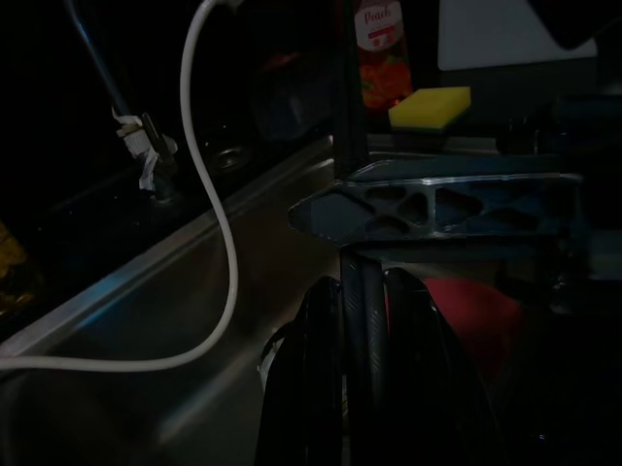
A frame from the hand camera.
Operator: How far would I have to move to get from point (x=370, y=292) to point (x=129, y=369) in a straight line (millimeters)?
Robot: 375
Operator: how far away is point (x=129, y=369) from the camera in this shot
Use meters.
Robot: 0.388
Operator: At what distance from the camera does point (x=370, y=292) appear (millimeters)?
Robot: 93
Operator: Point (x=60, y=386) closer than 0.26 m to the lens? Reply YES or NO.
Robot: NO.
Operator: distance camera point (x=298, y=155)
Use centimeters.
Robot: 57.9
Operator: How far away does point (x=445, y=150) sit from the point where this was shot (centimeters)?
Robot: 49.7
